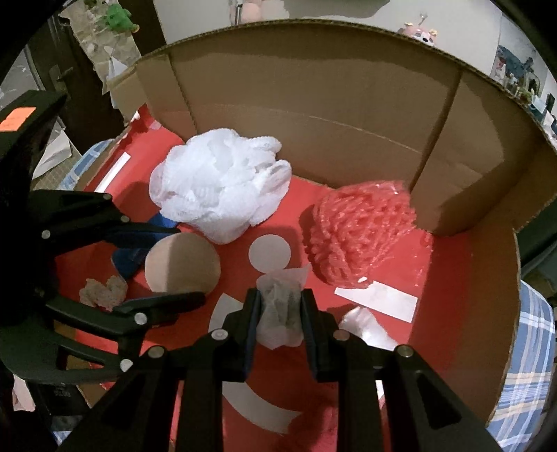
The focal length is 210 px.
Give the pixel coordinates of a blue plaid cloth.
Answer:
[532,364]

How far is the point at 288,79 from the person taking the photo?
10.8 cm

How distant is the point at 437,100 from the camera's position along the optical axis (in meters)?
0.071

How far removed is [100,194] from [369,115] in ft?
0.635

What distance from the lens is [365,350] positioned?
0.219 feet

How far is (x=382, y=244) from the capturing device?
0.116 metres

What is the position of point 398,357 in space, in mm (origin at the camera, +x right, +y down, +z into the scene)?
(43, 42, 60)

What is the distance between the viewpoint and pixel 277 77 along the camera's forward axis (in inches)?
4.33

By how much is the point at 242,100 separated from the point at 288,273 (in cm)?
13.5

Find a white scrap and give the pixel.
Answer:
[369, 329]

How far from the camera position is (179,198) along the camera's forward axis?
12.7cm

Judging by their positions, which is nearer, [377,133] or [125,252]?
[377,133]

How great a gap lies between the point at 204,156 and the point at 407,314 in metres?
0.177

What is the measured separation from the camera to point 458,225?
128 mm

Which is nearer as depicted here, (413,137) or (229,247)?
(413,137)

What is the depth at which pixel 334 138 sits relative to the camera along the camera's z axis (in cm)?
13.5

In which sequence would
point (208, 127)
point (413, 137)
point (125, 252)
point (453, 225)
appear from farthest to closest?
1. point (208, 127)
2. point (125, 252)
3. point (453, 225)
4. point (413, 137)

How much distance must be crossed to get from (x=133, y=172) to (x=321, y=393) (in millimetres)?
270

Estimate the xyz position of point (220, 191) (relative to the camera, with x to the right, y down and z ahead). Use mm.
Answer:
(-36, -30, 124)
